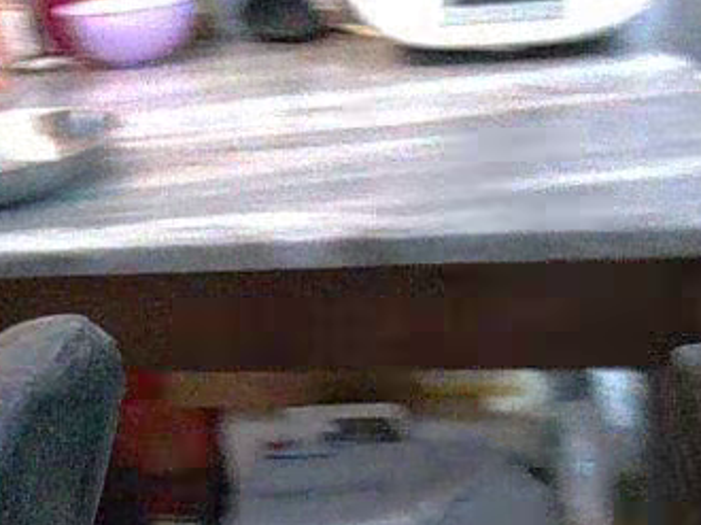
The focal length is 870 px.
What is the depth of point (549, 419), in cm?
100.8
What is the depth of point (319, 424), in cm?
104.0
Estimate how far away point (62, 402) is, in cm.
8.4
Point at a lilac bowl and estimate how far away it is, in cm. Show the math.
Pixel: (134, 28)
Edges: (72, 37), (194, 20)
Size in pixels = √((194 − 72)² + (37 − 20)²) = 123 px
Real size ≈ 13.2 cm
Distance from the camera = focal length × real size ÷ size in pixels = 870 × 13.2 ÷ 123 = 93.4 cm
